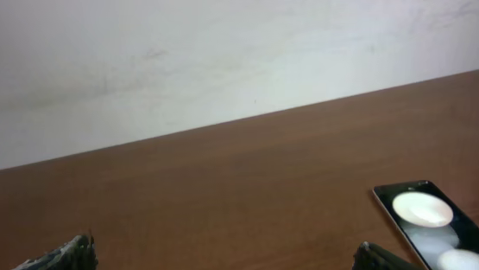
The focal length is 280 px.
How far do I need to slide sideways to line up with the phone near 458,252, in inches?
Estimate: 8.5 in right.

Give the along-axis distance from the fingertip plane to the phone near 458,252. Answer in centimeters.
Roughly 12.4 cm ahead of the tips.

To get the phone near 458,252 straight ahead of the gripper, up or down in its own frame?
The gripper should go down.

